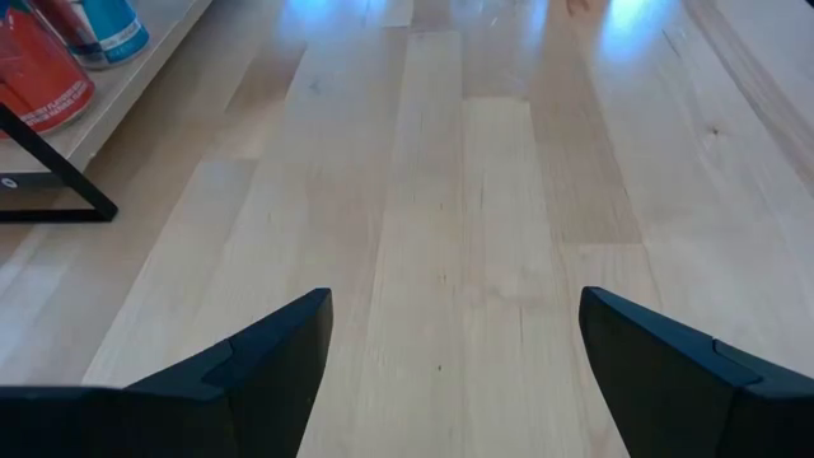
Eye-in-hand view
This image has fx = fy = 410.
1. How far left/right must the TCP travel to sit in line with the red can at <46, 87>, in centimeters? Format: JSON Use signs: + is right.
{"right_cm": -21.8}
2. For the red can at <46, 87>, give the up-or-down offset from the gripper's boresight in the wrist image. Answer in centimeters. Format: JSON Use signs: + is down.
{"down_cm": -5.5}
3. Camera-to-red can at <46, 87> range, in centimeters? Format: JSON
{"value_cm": 23.2}
